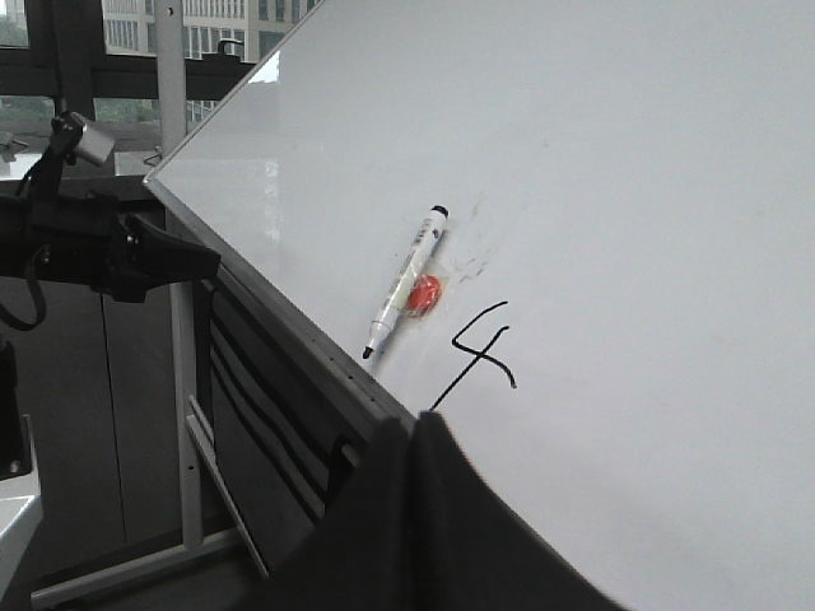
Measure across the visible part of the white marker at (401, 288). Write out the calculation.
True size ~ 13.0 cm
Endpoints: (366, 358), (443, 207)
Size in pixels = sqrt((443 - 366)**2 + (358 - 207)**2) = 169 px
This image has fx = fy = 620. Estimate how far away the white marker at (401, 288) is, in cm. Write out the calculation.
Distance from the camera = focal length * true size / size in pixels = 620 * 13.0 / 169 = 47.7 cm
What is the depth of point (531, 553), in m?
0.071
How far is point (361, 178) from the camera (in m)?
0.592
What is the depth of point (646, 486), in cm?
28.1
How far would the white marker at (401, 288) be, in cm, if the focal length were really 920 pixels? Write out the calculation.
Distance from the camera = focal length * true size / size in pixels = 920 * 13.0 / 169 = 70.8 cm
